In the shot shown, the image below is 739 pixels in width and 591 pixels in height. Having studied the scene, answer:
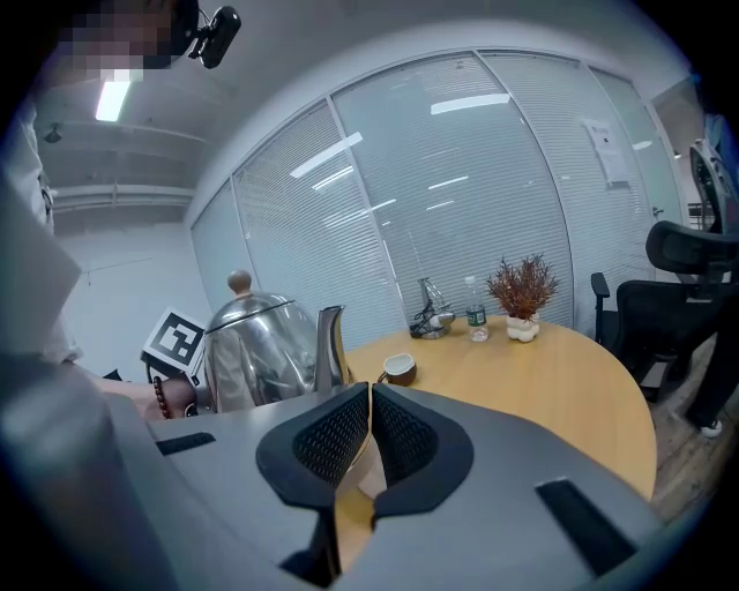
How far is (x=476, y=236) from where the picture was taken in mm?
795

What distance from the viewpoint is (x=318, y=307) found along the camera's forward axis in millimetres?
1187

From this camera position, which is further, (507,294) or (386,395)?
(507,294)

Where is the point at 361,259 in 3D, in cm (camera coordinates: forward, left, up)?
(102.1, 4.8, 22.4)

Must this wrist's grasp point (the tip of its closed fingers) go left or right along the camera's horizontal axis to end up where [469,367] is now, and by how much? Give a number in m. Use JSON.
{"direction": "right", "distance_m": 0.290}

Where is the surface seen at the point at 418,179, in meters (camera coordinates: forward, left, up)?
(0.817, -0.261, 0.631)

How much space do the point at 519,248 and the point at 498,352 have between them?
0.65m

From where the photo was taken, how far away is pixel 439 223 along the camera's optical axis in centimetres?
84.1

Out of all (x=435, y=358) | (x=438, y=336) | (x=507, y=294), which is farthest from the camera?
(x=438, y=336)

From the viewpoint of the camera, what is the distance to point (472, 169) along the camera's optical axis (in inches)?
28.19

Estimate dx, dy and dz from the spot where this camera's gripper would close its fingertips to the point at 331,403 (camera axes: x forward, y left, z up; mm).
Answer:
(-25, 13, -2)

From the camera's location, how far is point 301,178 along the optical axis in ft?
3.31

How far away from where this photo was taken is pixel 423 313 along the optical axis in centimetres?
73.6

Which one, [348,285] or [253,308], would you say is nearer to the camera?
[253,308]

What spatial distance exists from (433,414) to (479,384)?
1.361 feet

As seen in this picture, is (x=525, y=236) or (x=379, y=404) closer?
(x=379, y=404)

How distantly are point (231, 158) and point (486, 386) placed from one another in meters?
2.40

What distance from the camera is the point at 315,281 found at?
3.761ft

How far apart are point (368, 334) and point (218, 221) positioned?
6.018ft

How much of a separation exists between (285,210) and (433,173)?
98.7 centimetres

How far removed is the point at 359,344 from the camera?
115.7 centimetres

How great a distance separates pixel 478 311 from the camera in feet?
1.68

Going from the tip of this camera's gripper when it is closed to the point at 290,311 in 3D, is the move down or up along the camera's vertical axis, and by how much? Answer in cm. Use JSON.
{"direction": "up", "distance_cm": 4.0}

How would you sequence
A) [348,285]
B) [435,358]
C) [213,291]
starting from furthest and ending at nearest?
1. [213,291]
2. [348,285]
3. [435,358]

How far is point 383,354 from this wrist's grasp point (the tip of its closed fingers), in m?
0.62

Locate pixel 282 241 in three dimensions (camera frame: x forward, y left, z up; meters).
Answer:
(1.158, 0.635, 0.399)

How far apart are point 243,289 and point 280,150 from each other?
4.924 ft
